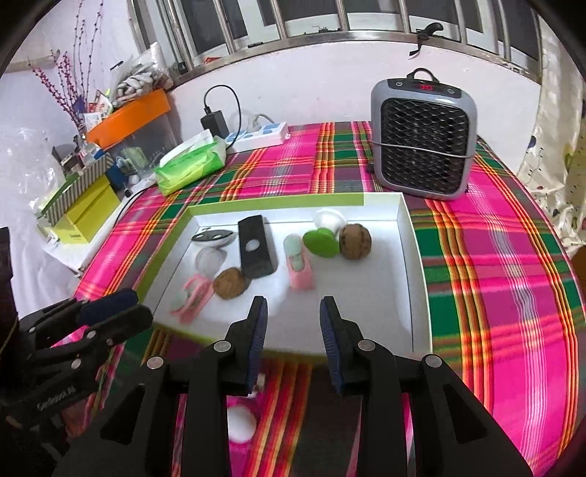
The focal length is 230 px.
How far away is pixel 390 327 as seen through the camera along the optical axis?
5.71 inches

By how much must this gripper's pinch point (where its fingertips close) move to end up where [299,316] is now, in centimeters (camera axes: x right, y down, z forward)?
(0.5, 1.7, 3.9)

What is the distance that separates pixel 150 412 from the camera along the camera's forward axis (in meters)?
0.042

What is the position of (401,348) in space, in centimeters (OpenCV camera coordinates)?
(7.7, 7.1, 13.2)

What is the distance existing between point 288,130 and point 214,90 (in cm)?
25.0

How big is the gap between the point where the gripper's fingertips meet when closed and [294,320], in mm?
43

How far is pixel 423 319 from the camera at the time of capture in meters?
0.117

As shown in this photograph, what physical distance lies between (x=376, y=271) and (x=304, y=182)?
6.43 inches

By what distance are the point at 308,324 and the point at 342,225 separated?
0.288 ft

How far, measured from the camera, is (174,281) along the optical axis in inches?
8.62

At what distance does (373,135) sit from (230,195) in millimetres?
205

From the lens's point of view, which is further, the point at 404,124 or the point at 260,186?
the point at 260,186

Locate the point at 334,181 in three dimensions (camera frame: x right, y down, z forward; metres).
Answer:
(0.056, -0.083, 0.281)

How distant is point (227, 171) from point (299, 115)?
0.836ft

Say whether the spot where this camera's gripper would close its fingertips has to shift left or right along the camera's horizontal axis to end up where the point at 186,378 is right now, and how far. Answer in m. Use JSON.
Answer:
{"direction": "left", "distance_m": 0.039}

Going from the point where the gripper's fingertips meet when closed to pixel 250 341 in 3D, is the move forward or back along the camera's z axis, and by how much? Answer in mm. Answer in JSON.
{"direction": "back", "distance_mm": 46}

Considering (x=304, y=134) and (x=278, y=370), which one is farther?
(x=304, y=134)

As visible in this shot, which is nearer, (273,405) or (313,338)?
(273,405)

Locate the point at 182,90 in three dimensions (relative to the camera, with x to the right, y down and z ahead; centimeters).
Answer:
(-30.8, -44.0, 47.3)

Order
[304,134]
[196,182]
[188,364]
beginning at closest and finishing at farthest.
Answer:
1. [188,364]
2. [196,182]
3. [304,134]

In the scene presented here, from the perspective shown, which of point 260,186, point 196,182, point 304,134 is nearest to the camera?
point 260,186

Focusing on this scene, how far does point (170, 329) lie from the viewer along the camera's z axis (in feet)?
0.589

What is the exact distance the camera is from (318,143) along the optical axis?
1.243ft

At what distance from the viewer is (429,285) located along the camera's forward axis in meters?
0.159

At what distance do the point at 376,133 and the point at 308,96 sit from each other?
1.103 ft

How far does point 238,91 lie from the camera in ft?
1.518

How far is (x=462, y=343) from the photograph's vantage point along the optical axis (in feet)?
0.393
